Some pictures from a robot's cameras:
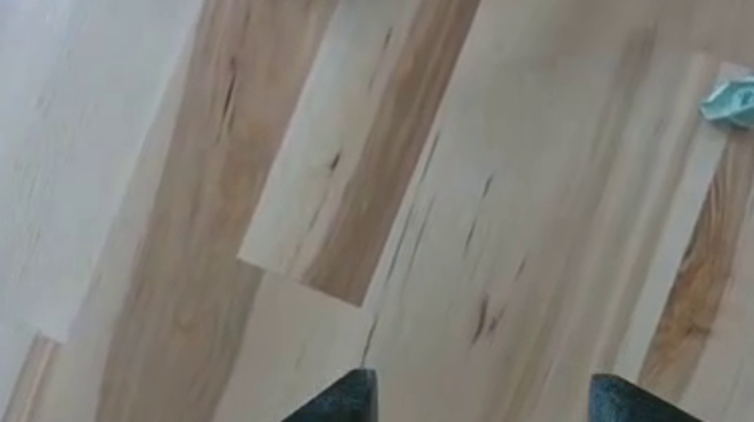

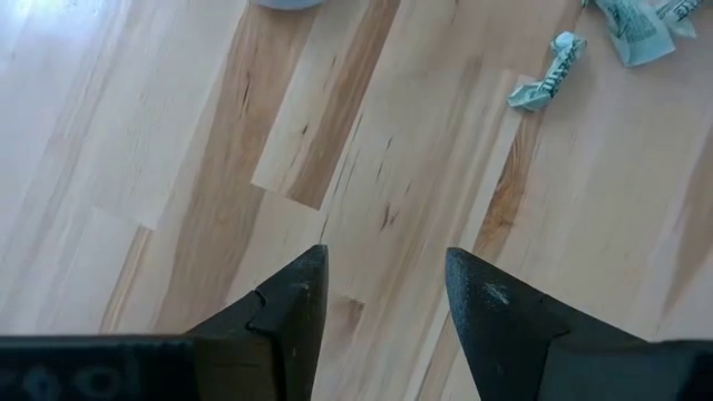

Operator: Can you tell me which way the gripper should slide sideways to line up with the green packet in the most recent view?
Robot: Right
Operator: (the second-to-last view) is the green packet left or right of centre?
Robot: Right
